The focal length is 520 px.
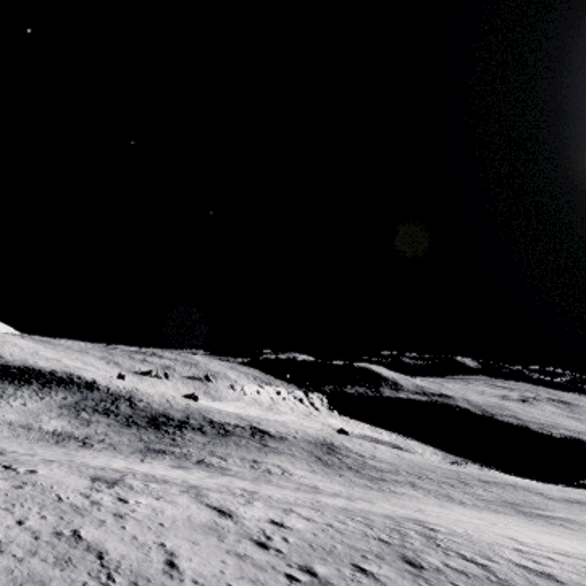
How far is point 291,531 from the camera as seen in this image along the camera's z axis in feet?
56.0

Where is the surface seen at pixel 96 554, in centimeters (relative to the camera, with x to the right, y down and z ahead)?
(-473, 639, 1290)

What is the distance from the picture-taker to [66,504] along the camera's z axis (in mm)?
16612

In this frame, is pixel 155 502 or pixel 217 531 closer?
pixel 217 531

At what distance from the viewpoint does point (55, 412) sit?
216 ft

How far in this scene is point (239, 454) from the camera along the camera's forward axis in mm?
53251

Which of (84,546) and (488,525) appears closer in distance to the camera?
(84,546)

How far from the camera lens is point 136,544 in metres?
13.9

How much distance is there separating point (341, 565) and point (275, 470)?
34.5 metres

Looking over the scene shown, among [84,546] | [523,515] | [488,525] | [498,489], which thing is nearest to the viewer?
[84,546]

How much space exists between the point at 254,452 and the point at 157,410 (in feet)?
79.6

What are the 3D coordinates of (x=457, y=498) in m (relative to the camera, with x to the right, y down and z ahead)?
(14.45, 18.06, 44.79)

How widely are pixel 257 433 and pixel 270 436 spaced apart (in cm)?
186

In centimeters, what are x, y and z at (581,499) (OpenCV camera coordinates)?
(2896, 2087, 5081)

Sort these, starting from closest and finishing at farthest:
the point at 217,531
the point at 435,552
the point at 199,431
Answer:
the point at 217,531
the point at 435,552
the point at 199,431

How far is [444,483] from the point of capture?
5139 cm

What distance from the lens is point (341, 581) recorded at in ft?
43.9

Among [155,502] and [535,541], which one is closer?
[155,502]

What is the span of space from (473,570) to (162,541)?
939 centimetres

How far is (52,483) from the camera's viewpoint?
19.5m

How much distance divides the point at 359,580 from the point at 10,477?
1355cm

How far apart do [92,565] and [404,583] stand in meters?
7.90

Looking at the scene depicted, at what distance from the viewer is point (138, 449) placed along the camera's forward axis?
50.7m
